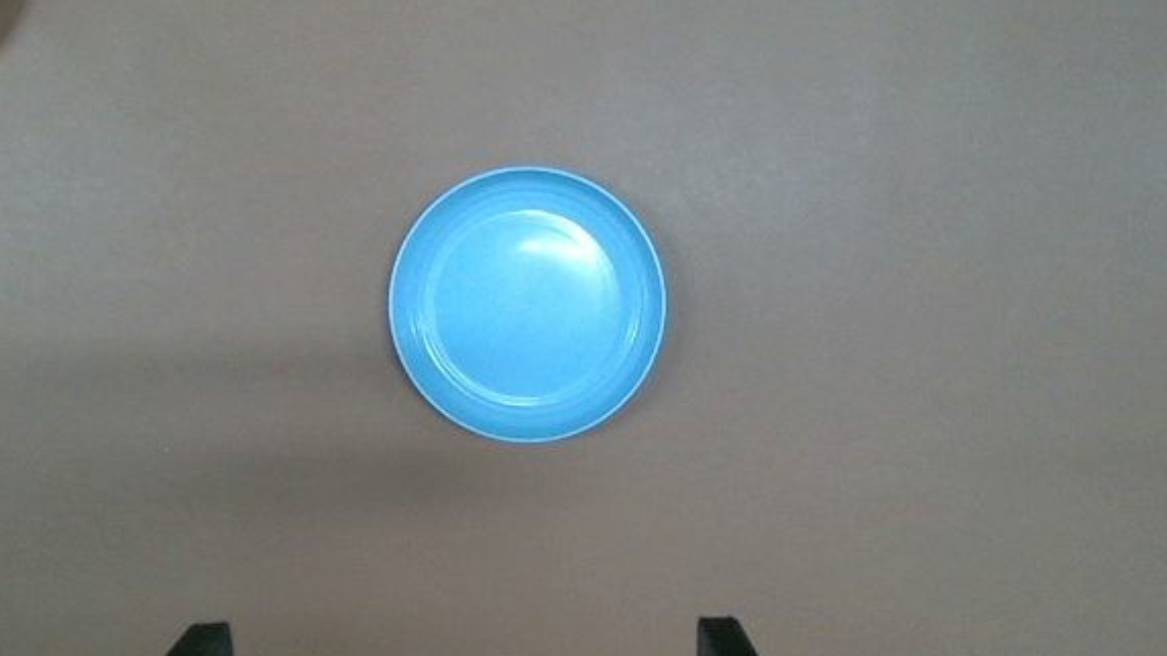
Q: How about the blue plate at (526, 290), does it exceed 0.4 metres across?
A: No
